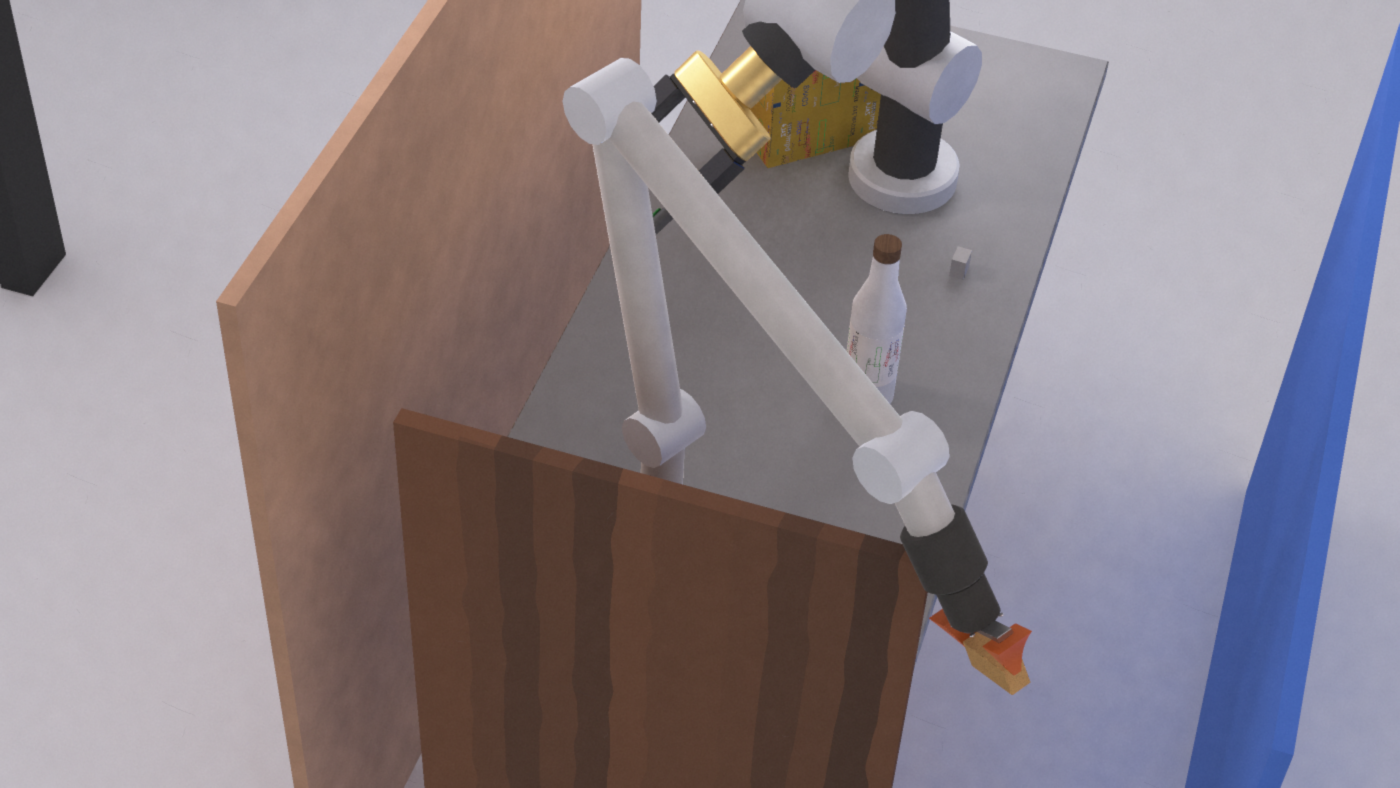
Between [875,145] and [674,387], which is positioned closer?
[674,387]

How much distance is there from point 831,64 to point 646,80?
25.4cm

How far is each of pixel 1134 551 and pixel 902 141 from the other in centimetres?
96.5

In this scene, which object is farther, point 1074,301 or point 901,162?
point 1074,301

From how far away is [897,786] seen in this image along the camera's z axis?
3083 millimetres

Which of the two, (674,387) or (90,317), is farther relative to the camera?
(90,317)

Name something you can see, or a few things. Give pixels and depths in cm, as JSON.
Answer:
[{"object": "box", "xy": [993, 665], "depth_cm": 201.6}]

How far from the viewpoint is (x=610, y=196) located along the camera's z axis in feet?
6.81

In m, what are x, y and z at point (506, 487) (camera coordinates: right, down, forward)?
(-0.186, 0.090, 2.136)

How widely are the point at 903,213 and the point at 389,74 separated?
2.409ft

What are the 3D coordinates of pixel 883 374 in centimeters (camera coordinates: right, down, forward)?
(20.6, -2.2, 249.3)

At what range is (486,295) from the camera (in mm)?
2838

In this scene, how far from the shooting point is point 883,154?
2.76m

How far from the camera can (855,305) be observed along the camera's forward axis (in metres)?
2.45

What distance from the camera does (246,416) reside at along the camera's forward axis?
7.180ft

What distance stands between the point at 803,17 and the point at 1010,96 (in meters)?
0.81

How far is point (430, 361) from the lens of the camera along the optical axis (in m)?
2.69

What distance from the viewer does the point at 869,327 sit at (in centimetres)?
244.1
